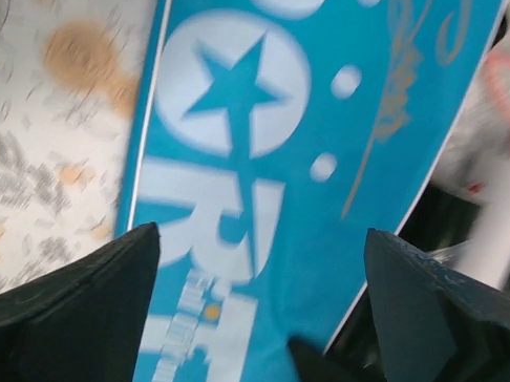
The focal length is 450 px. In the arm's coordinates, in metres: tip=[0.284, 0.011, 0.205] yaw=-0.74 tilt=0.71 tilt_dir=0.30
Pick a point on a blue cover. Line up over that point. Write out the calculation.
Blue cover: at (325, 23)
Spot straight below the gripper: (155, 142)
Gap right in the picture ≈ 0.123 m
Gap up in the picture ≈ 0.081 m
Picture right, in the arm's axes = (cos(yaw), sin(yaw)) = (cos(-0.74), sin(-0.74)) = (0.738, -0.674)
Picture up, in the arm's axes = (-sin(yaw), cos(yaw)) = (0.674, 0.738)
Move = gap right × picture right + gap up × picture up = 0.123 × (0.738, -0.674) + 0.081 × (0.674, 0.738) = (0.145, -0.023) m
New position = tip + move = (0.284, 0.011) + (0.145, -0.023) = (0.429, -0.012) m
Distance to move = √(0.145² + (-0.023)²) = 0.147 m
Already lined up (within 0.02 m)? 0.147 ≥ 0.02, so no
